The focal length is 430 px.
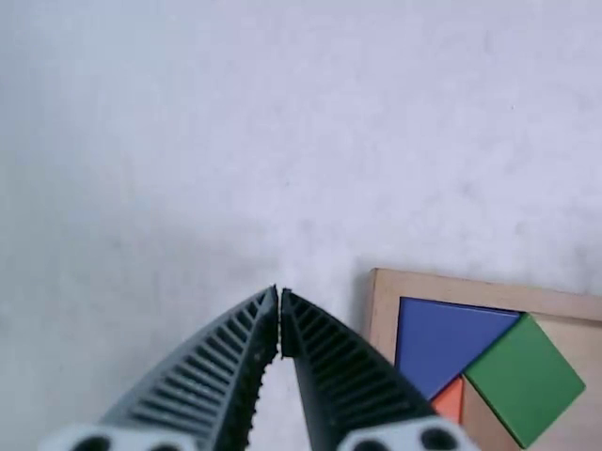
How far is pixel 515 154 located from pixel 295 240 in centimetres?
9.8

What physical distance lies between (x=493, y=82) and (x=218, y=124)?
11.5 cm

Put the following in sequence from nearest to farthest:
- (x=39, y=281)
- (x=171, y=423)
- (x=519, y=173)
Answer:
(x=171, y=423) < (x=39, y=281) < (x=519, y=173)

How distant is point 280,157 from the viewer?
16.3 cm

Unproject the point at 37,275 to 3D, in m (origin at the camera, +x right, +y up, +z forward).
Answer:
(-0.087, -0.019, 0.148)

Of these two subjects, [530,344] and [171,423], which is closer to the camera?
[171,423]

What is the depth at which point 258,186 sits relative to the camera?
0.161 meters

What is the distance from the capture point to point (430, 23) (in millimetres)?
179

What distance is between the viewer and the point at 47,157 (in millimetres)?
153

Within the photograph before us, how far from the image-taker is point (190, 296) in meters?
0.152

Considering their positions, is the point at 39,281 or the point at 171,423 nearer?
the point at 171,423

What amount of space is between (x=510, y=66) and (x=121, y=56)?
157 mm

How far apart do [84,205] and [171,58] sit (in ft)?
0.208

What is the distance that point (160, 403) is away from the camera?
8.6 cm

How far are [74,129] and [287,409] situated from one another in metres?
0.125

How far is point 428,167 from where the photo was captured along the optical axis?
0.559 ft

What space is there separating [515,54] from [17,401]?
9.10 inches

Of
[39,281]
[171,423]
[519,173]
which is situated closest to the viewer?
[171,423]

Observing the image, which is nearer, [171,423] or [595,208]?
[171,423]

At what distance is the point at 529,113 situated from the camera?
179 millimetres

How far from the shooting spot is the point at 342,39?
17.3 cm

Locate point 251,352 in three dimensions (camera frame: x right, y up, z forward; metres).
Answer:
(-0.009, -0.031, 0.102)

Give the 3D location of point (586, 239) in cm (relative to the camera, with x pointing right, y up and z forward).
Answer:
(12.0, -0.8, 17.4)
